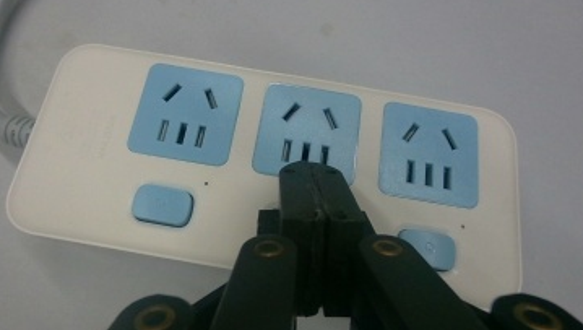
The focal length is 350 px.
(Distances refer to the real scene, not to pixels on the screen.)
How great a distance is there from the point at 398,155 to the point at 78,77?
11.6 cm

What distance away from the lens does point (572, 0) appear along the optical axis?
19.1 cm

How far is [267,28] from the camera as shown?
17.1 centimetres

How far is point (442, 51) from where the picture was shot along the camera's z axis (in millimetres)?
174

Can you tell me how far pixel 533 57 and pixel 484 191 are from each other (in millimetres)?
99

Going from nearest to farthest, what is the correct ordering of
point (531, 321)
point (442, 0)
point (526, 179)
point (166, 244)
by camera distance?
point (531, 321) < point (166, 244) < point (526, 179) < point (442, 0)

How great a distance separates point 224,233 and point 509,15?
180 millimetres

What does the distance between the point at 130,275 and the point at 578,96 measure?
0.214m

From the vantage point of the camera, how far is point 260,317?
0.054 m

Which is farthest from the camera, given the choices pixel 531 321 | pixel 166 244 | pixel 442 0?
pixel 442 0

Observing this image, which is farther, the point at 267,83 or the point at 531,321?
the point at 267,83

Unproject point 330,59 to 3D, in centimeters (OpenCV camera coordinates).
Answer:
(1.8, -5.0, 16.8)

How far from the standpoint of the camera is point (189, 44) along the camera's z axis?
0.540ft

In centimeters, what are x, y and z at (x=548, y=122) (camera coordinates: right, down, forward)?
(11.7, -1.9, 16.6)

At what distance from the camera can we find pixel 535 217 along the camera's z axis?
152 mm

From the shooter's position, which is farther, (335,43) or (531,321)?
(335,43)

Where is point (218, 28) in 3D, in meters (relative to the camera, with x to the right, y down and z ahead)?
(-0.035, -0.065, 0.169)

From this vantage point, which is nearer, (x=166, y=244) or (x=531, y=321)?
(x=531, y=321)

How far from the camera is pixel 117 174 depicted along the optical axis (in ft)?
0.369

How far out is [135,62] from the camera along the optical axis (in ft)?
0.412

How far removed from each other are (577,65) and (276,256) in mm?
189

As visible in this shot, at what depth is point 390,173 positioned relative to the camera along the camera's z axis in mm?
120
